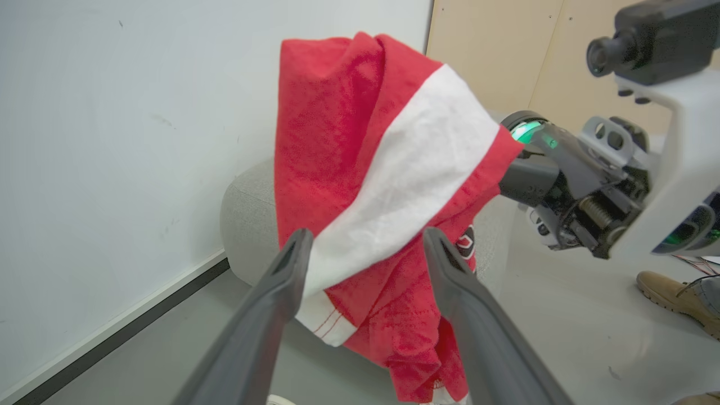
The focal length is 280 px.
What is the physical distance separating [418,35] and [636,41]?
5.289 feet

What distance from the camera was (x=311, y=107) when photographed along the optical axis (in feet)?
0.418

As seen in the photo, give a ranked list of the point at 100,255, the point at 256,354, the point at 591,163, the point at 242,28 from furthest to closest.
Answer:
1. the point at 242,28
2. the point at 100,255
3. the point at 591,163
4. the point at 256,354

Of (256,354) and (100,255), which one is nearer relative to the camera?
(256,354)

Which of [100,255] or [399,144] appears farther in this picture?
[100,255]

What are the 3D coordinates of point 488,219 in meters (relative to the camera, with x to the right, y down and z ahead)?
(0.226, 0.008, 0.481)

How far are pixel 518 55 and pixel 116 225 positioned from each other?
169.4cm

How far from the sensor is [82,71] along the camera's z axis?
0.407 metres

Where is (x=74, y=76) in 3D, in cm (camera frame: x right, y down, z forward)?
(-44.3, -21.4, 40.1)

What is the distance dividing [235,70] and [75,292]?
56.1 cm

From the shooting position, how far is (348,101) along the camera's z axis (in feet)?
0.413

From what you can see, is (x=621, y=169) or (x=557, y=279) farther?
(x=557, y=279)

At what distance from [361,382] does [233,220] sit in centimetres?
43.0

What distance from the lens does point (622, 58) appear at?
0.405 ft

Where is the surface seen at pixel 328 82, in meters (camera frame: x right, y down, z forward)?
(-0.014, -0.059, 0.122)

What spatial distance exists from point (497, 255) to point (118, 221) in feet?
2.284

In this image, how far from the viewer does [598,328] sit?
2.303ft

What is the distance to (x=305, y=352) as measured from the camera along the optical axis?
0.620m

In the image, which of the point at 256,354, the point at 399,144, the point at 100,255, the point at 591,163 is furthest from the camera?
the point at 100,255

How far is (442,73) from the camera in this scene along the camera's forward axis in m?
0.124

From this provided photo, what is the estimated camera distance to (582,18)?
1151 mm

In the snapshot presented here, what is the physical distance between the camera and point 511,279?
2.773ft

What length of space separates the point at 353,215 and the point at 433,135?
0.049m
